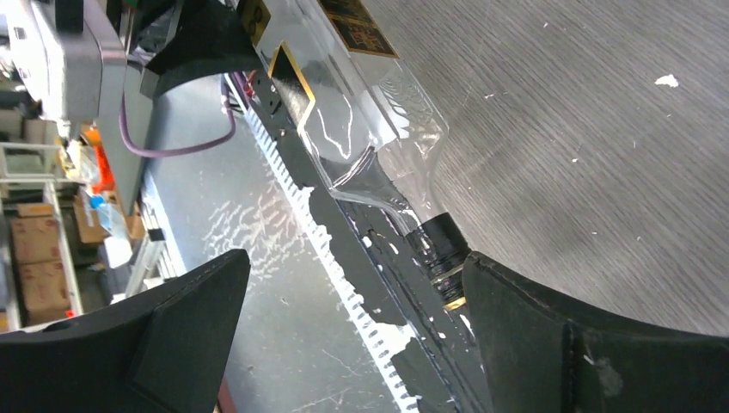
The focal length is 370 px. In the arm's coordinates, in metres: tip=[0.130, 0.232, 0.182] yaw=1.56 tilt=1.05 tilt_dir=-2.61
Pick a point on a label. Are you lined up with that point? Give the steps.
Label: pixel (352, 21)
Spot straight below the gripper: (432, 242)
Offset right in the image: about -0.045 m
Offset up in the image: about 0.125 m
Image right, in the arm's axes = (cos(yaw), sin(yaw)) = (cos(1.56), sin(1.56)) = (0.011, 1.000)
Image up, in the arm's axes = (-sin(yaw), cos(yaw)) = (-1.000, 0.011)
Move = offset right * image right + offset up * image up = -0.045 * (0.011, 1.000) + 0.125 * (-1.000, 0.011) = (-0.125, -0.044) m
New position = tip + move = (0.130, 0.232) + (-0.125, -0.044) = (0.005, 0.188) m
Distance to move = sqrt((-0.125)^2 + (-0.044)^2) = 0.133 m
Lined up (within 0.02 m)? 0.133 >= 0.02, so no
